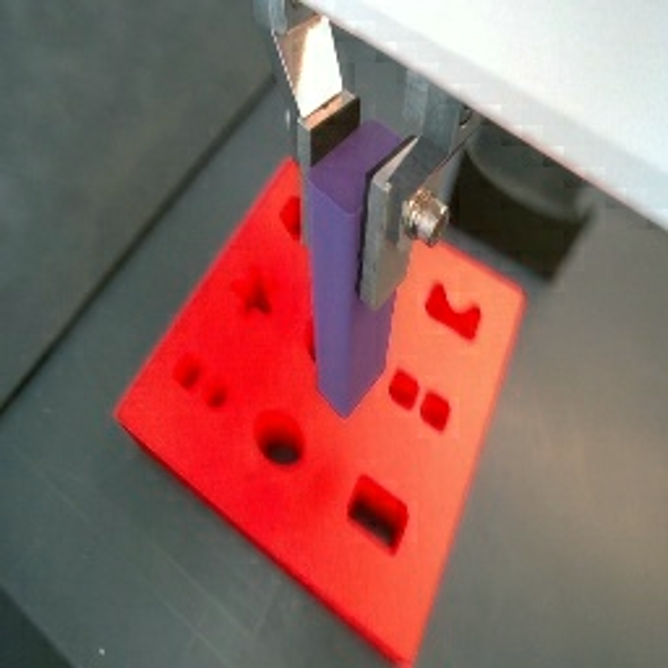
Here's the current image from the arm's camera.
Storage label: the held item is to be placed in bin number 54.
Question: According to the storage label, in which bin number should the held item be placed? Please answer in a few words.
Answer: Bin number 54

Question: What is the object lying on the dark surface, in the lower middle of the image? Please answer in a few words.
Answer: A red board with shaped holes

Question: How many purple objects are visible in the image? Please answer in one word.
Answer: One

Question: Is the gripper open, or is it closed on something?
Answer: Closed on an object

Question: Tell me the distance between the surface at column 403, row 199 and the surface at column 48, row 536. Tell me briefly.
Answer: Roughly 13 inches in a straight line.

